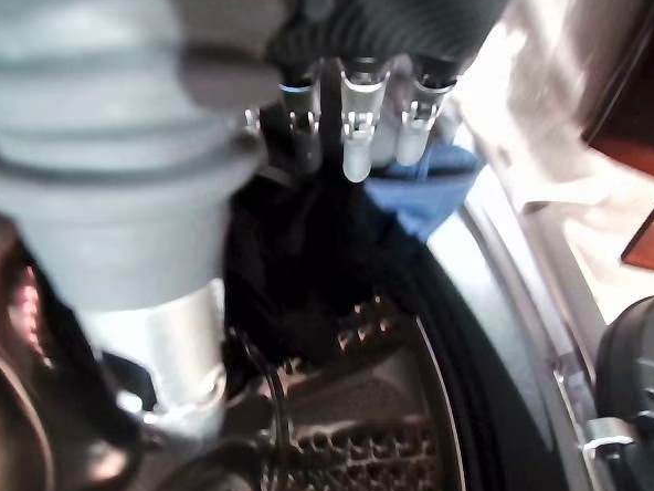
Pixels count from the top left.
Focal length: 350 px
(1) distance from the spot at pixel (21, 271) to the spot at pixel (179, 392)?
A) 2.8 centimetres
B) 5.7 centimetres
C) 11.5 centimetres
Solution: C
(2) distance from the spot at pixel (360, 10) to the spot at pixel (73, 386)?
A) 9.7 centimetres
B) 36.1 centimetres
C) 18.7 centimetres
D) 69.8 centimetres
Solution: C
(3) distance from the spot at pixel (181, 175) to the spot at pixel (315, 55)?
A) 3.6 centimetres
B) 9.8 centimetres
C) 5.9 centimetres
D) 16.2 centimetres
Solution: A
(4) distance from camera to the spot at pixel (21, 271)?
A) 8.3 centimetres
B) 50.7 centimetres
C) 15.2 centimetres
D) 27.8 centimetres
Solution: C
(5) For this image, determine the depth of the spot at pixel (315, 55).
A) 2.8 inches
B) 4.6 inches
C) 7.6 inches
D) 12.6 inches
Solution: A
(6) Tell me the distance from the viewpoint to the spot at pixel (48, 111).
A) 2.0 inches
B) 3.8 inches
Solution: A
